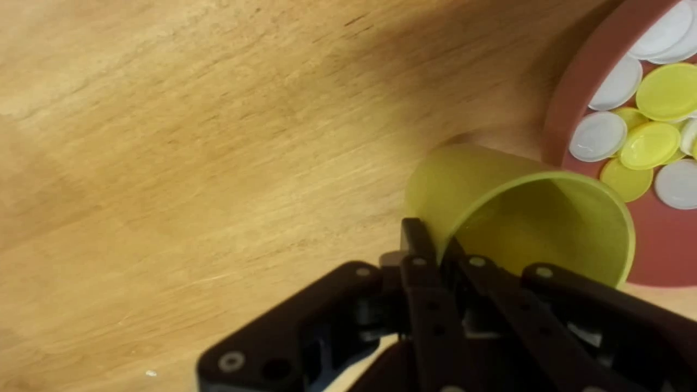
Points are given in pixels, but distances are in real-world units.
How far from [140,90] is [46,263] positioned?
162mm

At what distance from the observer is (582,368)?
0.244ft

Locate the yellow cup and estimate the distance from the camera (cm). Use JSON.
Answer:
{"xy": [523, 218], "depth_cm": 20.3}

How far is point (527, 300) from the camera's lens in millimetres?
100

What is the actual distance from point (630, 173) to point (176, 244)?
0.296 metres

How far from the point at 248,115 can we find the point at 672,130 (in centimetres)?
24.0

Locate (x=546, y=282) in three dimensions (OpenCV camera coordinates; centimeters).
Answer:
(5.7, 2.4, 11.6)

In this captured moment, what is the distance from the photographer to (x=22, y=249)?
278 mm

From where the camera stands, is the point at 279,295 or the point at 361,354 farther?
the point at 279,295

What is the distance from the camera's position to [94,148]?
23.6 centimetres

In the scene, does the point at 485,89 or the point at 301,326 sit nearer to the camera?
the point at 301,326

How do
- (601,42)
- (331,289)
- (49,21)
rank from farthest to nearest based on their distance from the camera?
(49,21) > (601,42) > (331,289)

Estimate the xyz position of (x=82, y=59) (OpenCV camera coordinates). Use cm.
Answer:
(-13.9, -7.2, 20.8)

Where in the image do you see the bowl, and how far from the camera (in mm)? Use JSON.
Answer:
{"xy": [664, 245], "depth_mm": 232}

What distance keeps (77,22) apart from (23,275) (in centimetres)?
19.9

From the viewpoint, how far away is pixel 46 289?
11.77 inches

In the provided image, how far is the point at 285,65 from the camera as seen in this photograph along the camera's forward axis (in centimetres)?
21.2

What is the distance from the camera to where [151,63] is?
21.0 centimetres

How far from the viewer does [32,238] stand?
0.894 feet
